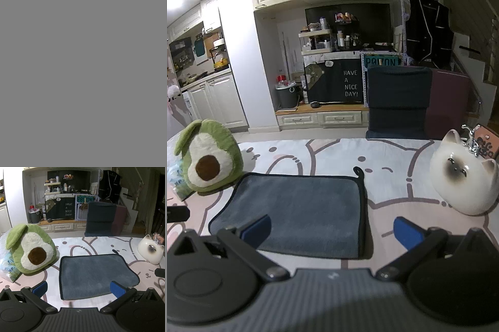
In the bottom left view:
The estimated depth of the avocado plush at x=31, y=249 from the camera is 0.297 meters.
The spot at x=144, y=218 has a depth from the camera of 2.474 meters.
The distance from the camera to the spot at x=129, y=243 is 0.565 meters.
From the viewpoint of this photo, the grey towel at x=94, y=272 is 0.350 meters away.
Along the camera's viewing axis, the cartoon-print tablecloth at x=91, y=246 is 0.497 meters out.
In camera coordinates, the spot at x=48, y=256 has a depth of 0.339 meters.
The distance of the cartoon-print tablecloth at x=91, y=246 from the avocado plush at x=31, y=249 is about 0.304 meters.
